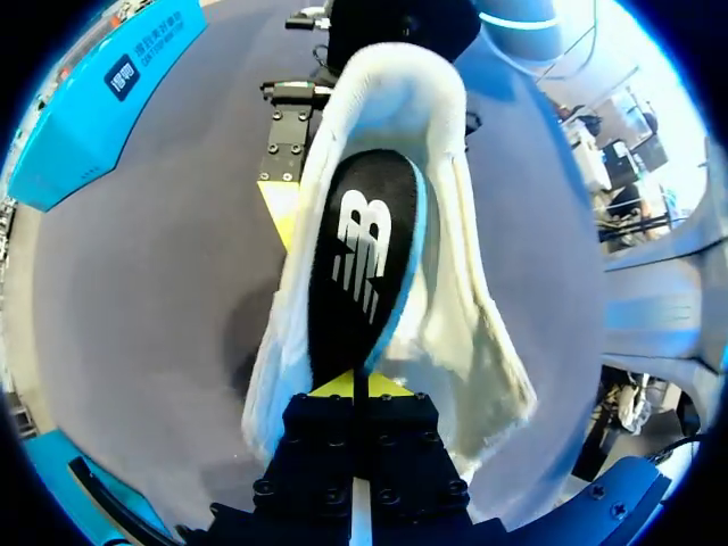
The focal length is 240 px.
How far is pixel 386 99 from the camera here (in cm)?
6.4

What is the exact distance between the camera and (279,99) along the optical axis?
97 millimetres

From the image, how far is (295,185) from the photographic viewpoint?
0.103 metres

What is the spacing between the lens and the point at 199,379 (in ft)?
0.467

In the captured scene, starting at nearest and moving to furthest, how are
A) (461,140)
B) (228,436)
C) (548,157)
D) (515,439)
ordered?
(461,140), (228,436), (515,439), (548,157)

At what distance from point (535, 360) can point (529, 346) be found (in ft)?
0.063

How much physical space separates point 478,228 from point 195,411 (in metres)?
0.282

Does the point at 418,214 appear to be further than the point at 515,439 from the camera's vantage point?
No

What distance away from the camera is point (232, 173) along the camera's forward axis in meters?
0.162

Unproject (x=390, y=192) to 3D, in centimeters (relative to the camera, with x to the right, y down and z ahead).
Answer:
(1.1, -3.2, 8.5)

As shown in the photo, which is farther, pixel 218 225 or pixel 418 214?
pixel 218 225

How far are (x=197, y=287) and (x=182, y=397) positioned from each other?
0.094 metres

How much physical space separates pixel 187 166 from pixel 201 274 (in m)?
0.105

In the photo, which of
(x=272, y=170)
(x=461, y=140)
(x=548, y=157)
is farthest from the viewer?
(x=548, y=157)

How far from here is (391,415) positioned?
75 mm

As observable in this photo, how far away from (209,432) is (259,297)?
0.126 m

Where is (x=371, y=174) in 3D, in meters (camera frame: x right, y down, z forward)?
(0.004, -0.041, 0.089)

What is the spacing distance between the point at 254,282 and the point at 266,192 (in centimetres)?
7.6

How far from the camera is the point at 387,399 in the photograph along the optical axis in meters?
0.084

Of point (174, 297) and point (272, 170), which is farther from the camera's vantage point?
point (174, 297)

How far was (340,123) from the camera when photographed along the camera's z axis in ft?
0.227

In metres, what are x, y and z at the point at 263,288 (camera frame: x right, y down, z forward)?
(-0.069, 0.007, 0.158)

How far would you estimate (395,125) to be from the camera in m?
0.080
